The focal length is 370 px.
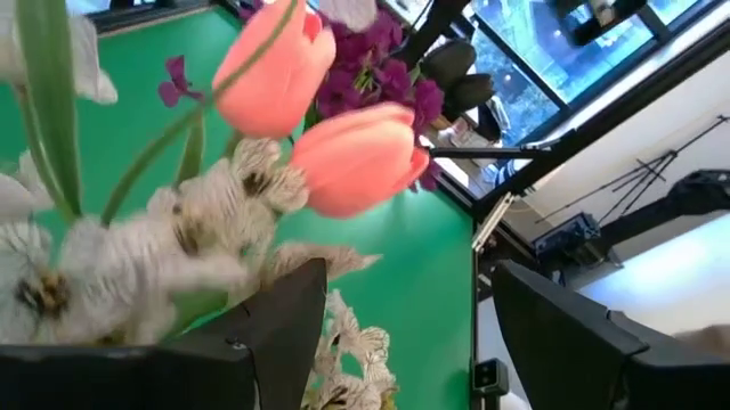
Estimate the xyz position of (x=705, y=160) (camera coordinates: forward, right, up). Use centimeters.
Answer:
(280.0, 258.5, 37.6)

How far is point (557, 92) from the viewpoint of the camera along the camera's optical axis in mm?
3309

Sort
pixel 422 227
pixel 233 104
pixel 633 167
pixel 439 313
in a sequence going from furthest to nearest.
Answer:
1. pixel 633 167
2. pixel 422 227
3. pixel 439 313
4. pixel 233 104

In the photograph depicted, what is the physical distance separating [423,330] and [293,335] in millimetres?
538

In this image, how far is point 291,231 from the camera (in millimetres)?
519

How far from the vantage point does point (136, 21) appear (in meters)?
0.533

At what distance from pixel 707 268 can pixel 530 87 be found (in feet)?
6.388

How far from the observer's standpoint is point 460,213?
87.4cm

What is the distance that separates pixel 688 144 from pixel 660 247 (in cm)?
82.4

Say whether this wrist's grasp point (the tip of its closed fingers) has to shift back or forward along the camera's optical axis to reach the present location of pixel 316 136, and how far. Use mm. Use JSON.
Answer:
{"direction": "forward", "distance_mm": 22}

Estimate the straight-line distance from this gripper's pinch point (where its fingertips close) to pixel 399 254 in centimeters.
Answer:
54.1

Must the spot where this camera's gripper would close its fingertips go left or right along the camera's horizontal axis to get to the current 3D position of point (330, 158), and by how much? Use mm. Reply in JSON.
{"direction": "left", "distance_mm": 23}

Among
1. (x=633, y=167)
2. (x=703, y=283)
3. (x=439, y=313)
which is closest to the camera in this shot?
(x=439, y=313)

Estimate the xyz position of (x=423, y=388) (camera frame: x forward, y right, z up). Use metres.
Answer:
(0.513, 0.077, -0.252)

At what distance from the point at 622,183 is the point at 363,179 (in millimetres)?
3641

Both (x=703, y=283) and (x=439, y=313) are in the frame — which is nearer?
(x=439, y=313)

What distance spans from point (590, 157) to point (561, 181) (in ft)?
0.987

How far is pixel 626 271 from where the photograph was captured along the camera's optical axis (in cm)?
286.2

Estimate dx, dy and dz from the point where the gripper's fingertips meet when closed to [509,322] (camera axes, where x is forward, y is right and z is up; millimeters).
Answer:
(-25, 22, -7)

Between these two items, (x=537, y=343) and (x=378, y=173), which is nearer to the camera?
(x=537, y=343)

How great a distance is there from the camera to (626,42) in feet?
9.773

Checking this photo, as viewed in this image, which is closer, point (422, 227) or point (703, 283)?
point (422, 227)

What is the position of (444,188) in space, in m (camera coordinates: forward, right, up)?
(0.871, 0.179, 0.048)

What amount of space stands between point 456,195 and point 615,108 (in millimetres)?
354

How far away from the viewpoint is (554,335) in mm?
67

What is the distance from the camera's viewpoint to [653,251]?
286.4 centimetres

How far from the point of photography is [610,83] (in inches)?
122.65
